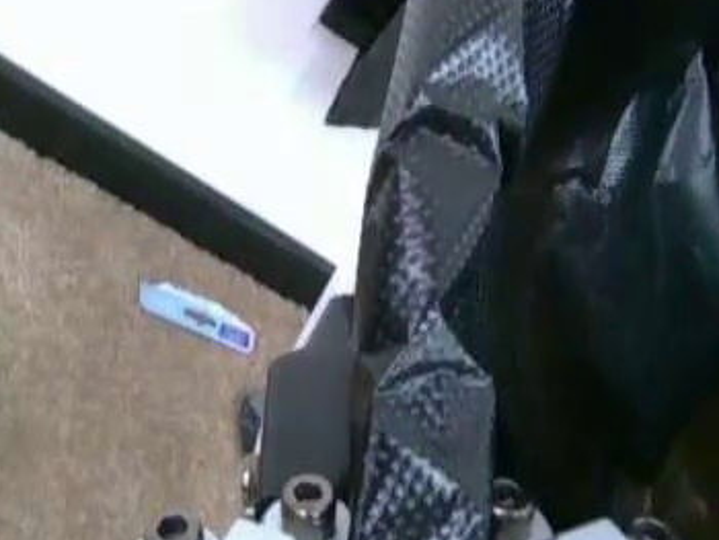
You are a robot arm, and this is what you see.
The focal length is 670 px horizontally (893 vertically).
Need depth of pixel 144,233 from the camera. No need to be exact. Answer in a sentence.
The distance from the camera to pixel 144,233 comes out to 543 millimetres.
What's the range from the camera to pixel 52,241? No need to be exact. Answer in a sentence.
In this image, the depth of pixel 52,241 is roughly 485 millimetres.
Distance of pixel 235,485 from the lens? No need to be exact. Answer in a sentence.
The camera depth at pixel 235,485 is 518 millimetres.
